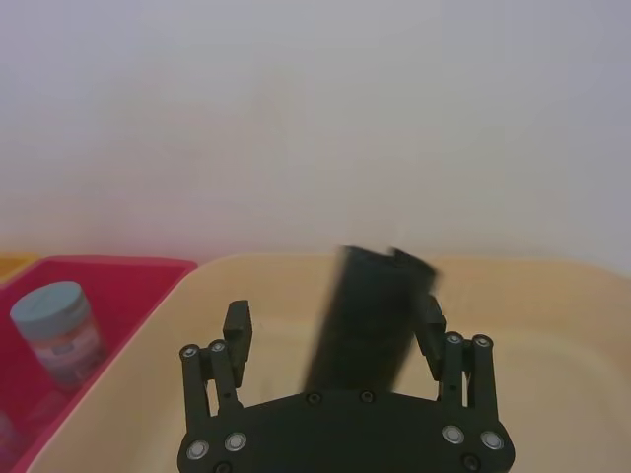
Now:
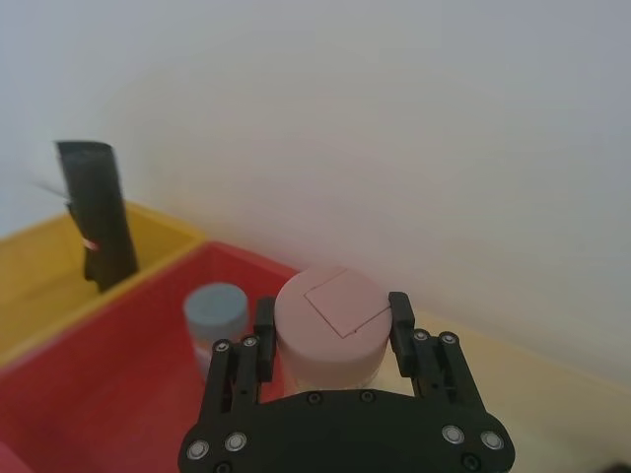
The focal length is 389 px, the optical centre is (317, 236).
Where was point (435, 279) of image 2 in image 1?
[265, 229]
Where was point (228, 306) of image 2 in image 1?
[60, 299]
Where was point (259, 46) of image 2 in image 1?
[38, 52]
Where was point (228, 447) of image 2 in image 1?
on the gripper
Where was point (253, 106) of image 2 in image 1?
[53, 113]
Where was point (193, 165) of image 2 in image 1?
[11, 190]
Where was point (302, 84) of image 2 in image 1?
[90, 80]
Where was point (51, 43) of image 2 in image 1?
out of view
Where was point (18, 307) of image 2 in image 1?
out of view
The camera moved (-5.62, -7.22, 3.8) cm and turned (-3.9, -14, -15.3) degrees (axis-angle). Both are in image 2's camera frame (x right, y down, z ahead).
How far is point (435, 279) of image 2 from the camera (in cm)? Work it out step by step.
Same point in image 1: (265, 229)
Lens distortion: small
Corrected for the turn = (265, 229) rotated by (3.9, 14, 15.3) degrees = (367, 202)
Parallax in y = 202 - 279 = -77 px
Pixels from centre = 202 - 236 = -34 px
Depth = (focal length * move down - pixels from centre * move ahead) / parallax = (389 * (-7.22) - (-34) * 3.8) / (-77) = (-2808.58 - (-129.2)) / (-77) = -2679.38 / (-77) = 34.8 cm
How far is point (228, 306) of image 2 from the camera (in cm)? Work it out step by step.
Same point in image 1: (60, 299)
Lens distortion: small
Corrected for the turn = (60, 299) rotated by (3.9, 14, 15.3) degrees = (176, 217)
Parallax in y = 217 - 306 = -89 px
Pixels from centre = 217 - 236 = -19 px
Depth = (focal length * move down - pixels from centre * move ahead) / parallax = (389 * (-7.22) - (-19) * 3.8) / (-89) = (-2808.58 - (-72.2)) / (-89) = -2736.38 / (-89) = 30.7 cm
